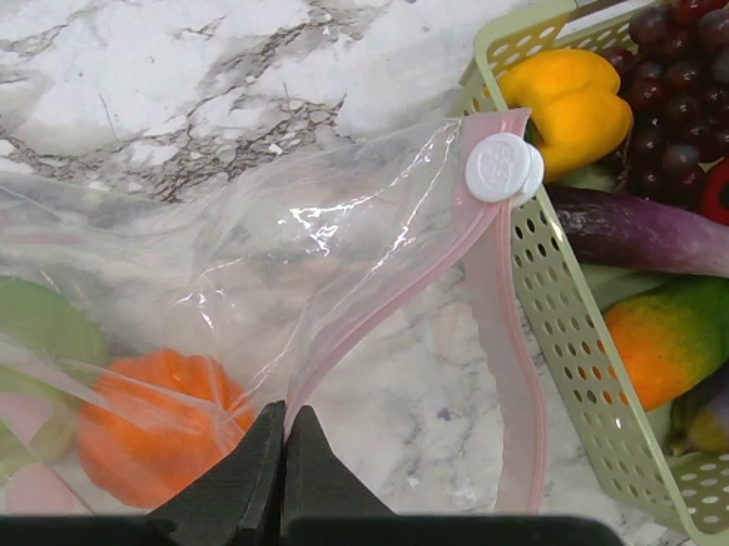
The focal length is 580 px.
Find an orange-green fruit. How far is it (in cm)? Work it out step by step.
Location: (676, 330)
Opposite edges: (664, 285), (704, 376)
Apparent size = √((704 − 664)² + (376 − 285)²) = 99 px
Physical size ≈ 5.6 cm
Distance = focal length × physical size / apparent size = 580 × 5.6 / 99 = 32.8 cm
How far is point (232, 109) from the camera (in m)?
0.361
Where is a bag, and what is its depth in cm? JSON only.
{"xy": [82, 344], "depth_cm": 29.4}
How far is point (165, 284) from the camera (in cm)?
34.6
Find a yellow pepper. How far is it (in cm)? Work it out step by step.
Location: (567, 85)
Opposite edges: (544, 52), (597, 158)
Apparent size = √((597 − 544)² + (158 − 52)²) = 119 px
Physical size ≈ 6.5 cm
Distance = focal length × physical size / apparent size = 580 × 6.5 / 119 = 31.7 cm
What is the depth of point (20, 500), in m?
0.273
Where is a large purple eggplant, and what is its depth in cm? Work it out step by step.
Location: (613, 229)
Opposite edges: (661, 270), (670, 207)
Apparent size = √((670 − 661)² + (270 − 207)²) = 64 px
Physical size ≈ 3.6 cm
Distance = focal length × physical size / apparent size = 580 × 3.6 / 64 = 32.6 cm
